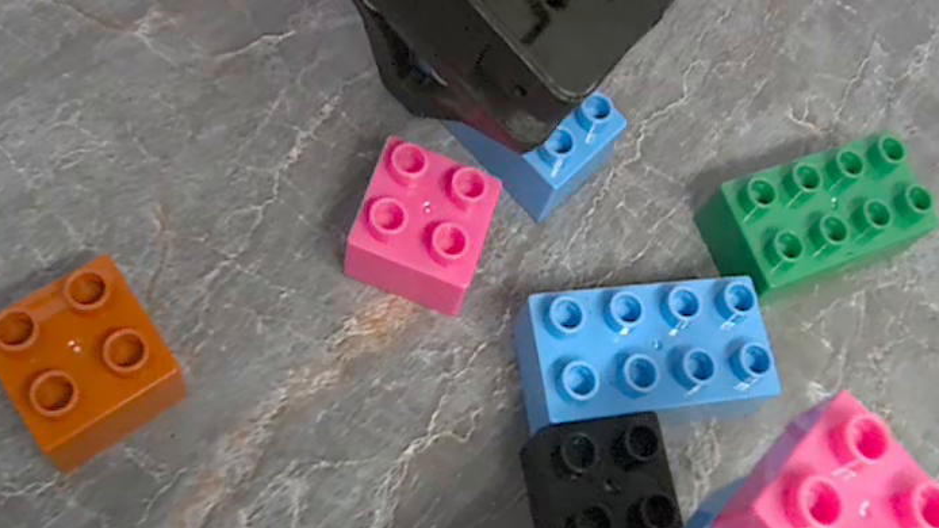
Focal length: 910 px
Turn this picture upside down. Is the light blue brick @ (663, 344) then on the right or left of the pink square @ (411, 248)?
Left.
A guess about which side of the pink square @ (411, 248) the light blue brick @ (663, 344) is on turned out incorrect. Which side was guessed, left or right?
Left.
